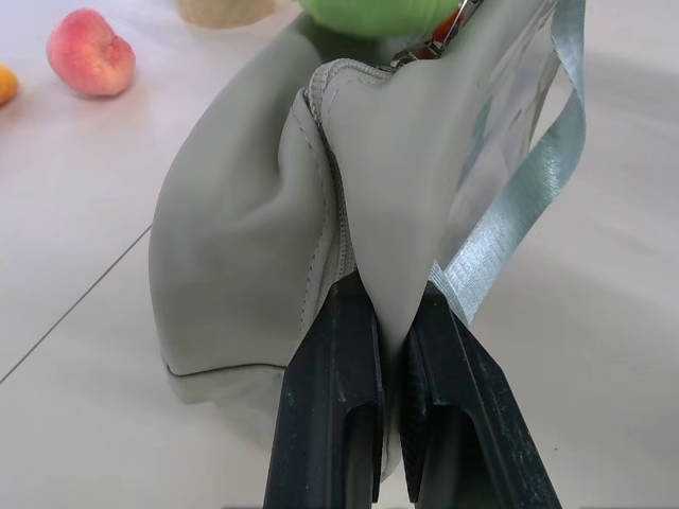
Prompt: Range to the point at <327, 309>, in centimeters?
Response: 7.0 cm

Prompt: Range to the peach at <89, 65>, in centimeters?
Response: 31.4 cm

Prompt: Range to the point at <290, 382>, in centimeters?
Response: 6.2 cm

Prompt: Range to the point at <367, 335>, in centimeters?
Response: 6.5 cm

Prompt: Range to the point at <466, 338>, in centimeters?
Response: 6.6 cm

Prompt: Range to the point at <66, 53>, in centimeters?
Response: 30.9 cm

